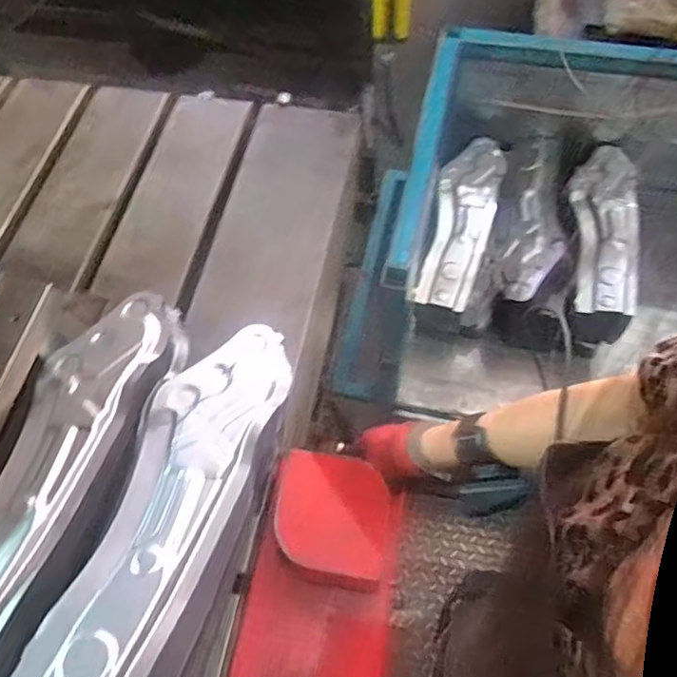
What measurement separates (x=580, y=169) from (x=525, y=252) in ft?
0.865

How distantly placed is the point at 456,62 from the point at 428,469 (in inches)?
35.47

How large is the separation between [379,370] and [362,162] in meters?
0.421

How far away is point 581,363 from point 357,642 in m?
0.815

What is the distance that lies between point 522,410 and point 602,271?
0.694 meters

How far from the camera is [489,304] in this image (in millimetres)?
1217

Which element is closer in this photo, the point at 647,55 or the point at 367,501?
the point at 367,501

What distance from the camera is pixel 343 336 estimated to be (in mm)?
1227

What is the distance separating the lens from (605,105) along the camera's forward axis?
1.215 metres

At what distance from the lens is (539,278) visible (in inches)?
45.61

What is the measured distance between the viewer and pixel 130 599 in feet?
1.601

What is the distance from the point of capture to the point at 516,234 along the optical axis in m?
1.216

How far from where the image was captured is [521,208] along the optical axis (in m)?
1.244

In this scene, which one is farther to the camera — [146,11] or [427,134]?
[146,11]

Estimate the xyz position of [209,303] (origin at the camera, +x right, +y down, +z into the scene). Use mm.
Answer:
(-193, -52, 906)

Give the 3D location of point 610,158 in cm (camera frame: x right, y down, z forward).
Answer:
(58.8, -38.9, 130.7)

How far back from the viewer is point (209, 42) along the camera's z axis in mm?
2616

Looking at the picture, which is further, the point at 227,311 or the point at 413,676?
the point at 413,676

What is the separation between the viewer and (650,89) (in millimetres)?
1163

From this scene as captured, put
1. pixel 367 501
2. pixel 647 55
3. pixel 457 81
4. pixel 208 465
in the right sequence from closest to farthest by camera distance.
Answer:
pixel 208 465 < pixel 367 501 < pixel 647 55 < pixel 457 81

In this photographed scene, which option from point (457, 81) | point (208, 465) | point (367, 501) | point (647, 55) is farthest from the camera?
point (457, 81)

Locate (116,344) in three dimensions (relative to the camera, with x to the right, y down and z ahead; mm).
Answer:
(-247, 7, 673)

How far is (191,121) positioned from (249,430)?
59.9cm
